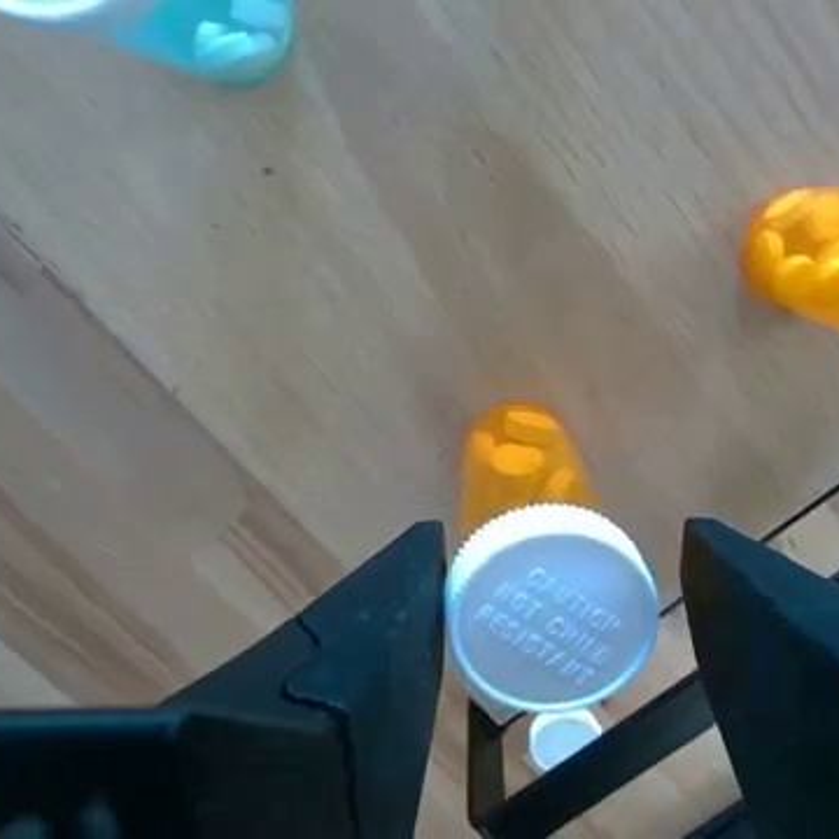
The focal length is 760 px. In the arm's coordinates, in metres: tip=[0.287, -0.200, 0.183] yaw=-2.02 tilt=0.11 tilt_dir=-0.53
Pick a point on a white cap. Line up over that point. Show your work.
White cap: pixel (541, 586)
Where the gripper would land: (577, 548)
Offset right in the image: about -0.006 m
Offset up in the image: about 0.004 m
Image right, in the arm's axes = (cos(yaw), sin(yaw)) = (cos(-2.02), sin(-2.02)) = (-0.434, -0.901)
Image up, in the arm's axes = (-sin(yaw), cos(yaw)) = (0.901, -0.434)
Move = offset right * image right + offset up * image up = -0.006 * (-0.434, -0.901) + 0.004 * (0.901, -0.434) = (0.006, 0.004) m
New position = tip + move = (0.287, -0.200) + (0.006, 0.004) = (0.293, -0.196) m
Length of the move = sqrt(0.006^2 + 0.004^2) = 0.007 m
Already lined up (within 0.02 m)? 0.007 < 0.02, so yes
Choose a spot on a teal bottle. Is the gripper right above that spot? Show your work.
Teal bottle: pixel (222, 36)
Where the gripper would land: (577, 548)
Offset right in the image: about -0.054 m
Offset up in the image: about 0.074 m
Image right, in the arm's axes = (cos(yaw), sin(yaw)) = (cos(-2.02), sin(-2.02)) = (-0.434, -0.901)
Image up, in the arm's axes = (-sin(yaw), cos(yaw)) = (0.901, -0.434)
Move = offset right * image right + offset up * image up = -0.054 * (-0.434, -0.901) + 0.074 * (0.901, -0.434) = (0.090, 0.017) m
New position = tip + move = (0.287, -0.200) + (0.090, 0.017) = (0.377, -0.183) m
Length of the move = sqrt(0.090^2 + 0.017^2) = 0.092 m
Lined up (within 0.02 m)? 0.092 >= 0.02, so no
